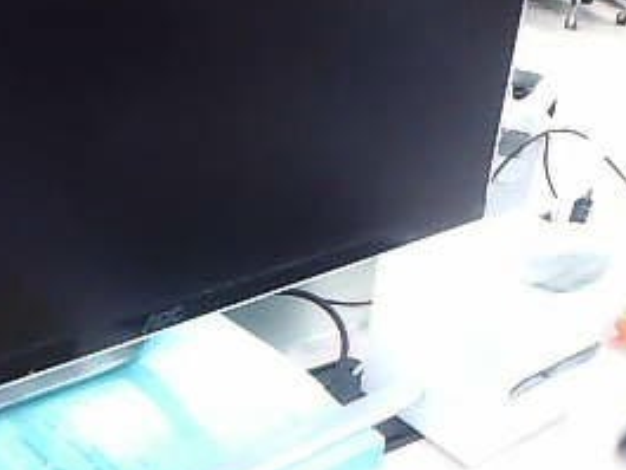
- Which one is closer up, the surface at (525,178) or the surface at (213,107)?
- The surface at (213,107).
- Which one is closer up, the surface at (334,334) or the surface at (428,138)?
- The surface at (428,138).
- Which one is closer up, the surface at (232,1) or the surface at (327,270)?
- The surface at (232,1).
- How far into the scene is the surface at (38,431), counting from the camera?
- ~60.4 cm.
